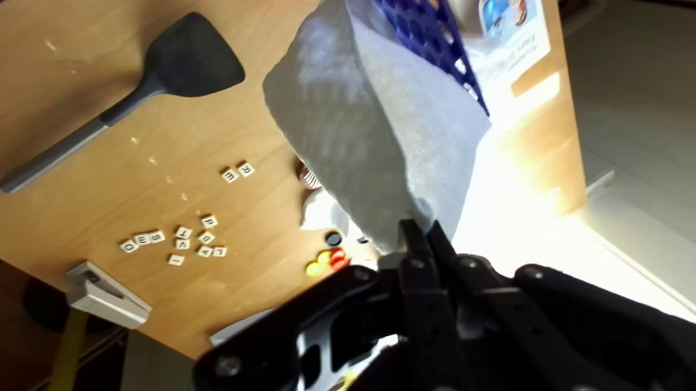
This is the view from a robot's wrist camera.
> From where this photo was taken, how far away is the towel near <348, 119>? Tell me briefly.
Along the camera's viewing axis, the towel near <348, 119> is 0.18 m out.
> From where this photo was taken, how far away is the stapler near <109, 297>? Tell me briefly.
Along the camera's viewing axis, the stapler near <109, 297> is 0.62 m out.
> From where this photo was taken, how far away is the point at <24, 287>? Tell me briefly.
Along the camera's viewing axis, the point at <24, 287> is 1.41 m out.
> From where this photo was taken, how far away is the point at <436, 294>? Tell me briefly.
Along the camera's viewing axis, the point at <436, 294> is 0.10 m out.
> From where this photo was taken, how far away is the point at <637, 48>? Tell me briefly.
Along the camera's viewing axis, the point at <637, 48> is 1.26 m out.
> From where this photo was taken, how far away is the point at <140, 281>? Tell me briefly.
Along the camera's viewing axis, the point at <140, 281> is 0.67 m out.
